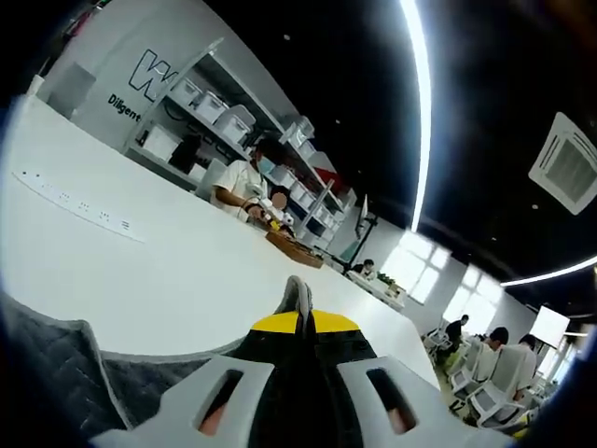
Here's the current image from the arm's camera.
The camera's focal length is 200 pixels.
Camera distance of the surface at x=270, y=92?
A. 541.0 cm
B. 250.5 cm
B. 250.5 cm
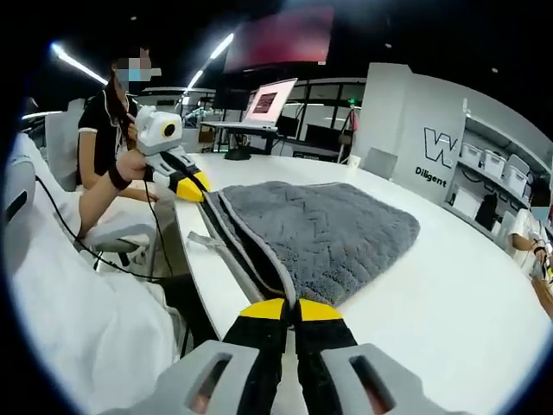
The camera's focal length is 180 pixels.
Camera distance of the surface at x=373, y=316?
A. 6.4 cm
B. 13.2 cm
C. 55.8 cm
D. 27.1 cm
B. 13.2 cm
